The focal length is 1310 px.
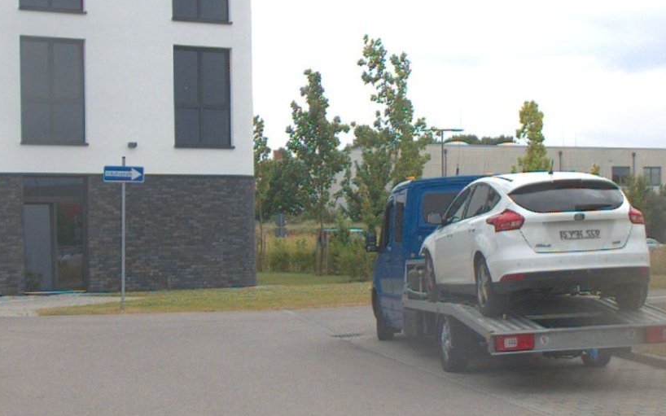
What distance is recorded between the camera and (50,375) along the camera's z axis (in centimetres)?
1458

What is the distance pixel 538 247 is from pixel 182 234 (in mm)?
21769

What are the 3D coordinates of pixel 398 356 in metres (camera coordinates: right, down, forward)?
(0.86, 1.87, 17.37)

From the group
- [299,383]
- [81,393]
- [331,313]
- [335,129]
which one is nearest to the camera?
[81,393]

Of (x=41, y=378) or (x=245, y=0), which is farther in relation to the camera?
(x=245, y=0)

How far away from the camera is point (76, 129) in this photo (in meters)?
33.5

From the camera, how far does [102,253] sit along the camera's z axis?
3324 centimetres

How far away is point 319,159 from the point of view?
1748 inches

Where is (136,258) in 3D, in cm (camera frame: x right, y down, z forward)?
(-507, 124, 3369)

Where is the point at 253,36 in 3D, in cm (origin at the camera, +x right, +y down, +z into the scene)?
(-218, -447, 3587)

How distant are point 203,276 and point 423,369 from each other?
63.8ft

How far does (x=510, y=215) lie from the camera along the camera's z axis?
13760 millimetres

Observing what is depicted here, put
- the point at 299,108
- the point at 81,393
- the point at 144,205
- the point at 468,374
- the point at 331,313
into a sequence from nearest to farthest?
1. the point at 81,393
2. the point at 468,374
3. the point at 331,313
4. the point at 144,205
5. the point at 299,108

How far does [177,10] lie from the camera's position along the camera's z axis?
34965mm

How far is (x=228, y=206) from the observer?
3509 cm

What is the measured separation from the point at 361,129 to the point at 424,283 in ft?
70.8

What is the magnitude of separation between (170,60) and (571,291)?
2223cm

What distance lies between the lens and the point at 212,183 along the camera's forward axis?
34.8m

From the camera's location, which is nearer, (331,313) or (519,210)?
(519,210)

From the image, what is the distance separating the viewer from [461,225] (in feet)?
49.8

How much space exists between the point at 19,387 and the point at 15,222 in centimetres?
1930

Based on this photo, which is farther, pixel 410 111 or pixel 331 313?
pixel 410 111

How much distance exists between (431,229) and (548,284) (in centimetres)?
461
